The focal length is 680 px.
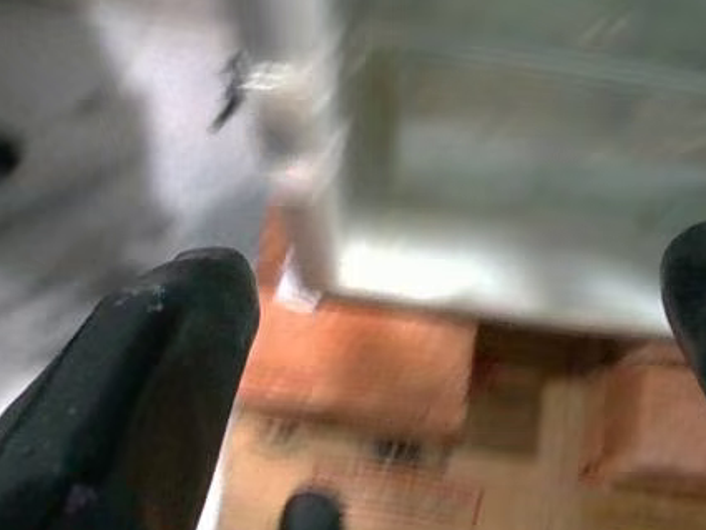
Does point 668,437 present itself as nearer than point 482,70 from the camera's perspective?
No

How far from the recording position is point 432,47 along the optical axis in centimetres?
35.6

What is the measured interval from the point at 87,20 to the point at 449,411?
70.9 centimetres

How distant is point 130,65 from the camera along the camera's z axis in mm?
891

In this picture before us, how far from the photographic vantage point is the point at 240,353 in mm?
97

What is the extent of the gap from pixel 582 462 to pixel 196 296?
70.7 centimetres

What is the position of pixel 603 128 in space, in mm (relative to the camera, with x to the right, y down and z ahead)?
(160, -87, 414)

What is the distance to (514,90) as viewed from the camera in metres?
0.386

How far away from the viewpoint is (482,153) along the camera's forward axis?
1.552 ft

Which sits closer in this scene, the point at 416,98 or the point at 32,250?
the point at 416,98

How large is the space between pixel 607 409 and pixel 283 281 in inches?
13.24

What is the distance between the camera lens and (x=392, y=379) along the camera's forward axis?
1.853 feet

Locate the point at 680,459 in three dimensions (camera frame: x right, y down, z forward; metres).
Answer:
(0.275, 0.165, 0.548)

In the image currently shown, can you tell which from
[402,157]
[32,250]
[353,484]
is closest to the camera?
[402,157]

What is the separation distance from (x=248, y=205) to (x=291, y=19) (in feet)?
1.978

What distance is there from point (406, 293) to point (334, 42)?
0.281m

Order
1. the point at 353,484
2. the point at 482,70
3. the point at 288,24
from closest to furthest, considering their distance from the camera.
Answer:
the point at 288,24
the point at 482,70
the point at 353,484

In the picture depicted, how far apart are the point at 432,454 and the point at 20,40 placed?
0.735 m

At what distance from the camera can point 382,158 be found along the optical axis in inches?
19.70

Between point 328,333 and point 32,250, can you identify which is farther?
point 32,250

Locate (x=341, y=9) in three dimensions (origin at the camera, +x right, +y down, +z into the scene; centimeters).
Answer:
(-0.5, -11.5, 30.2)

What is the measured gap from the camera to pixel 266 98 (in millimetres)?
277

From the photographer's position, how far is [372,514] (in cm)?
69.3
